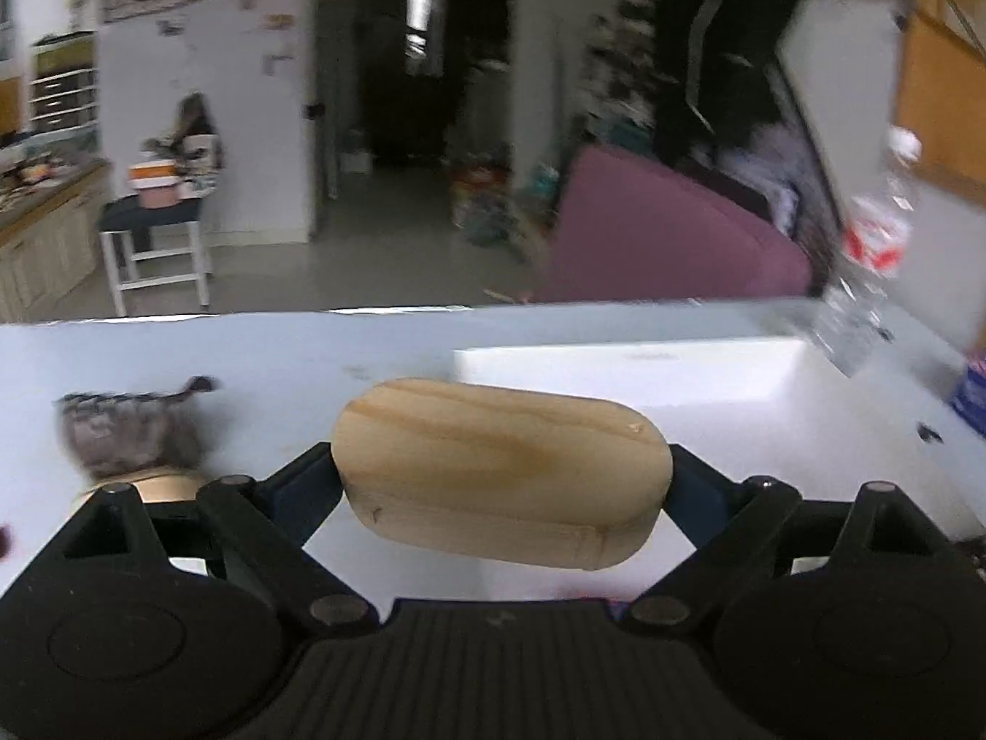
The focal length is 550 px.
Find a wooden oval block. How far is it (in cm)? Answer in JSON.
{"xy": [555, 481], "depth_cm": 11.9}
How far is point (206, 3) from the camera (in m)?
1.923
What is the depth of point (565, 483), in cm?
11.8
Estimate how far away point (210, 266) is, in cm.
226.2
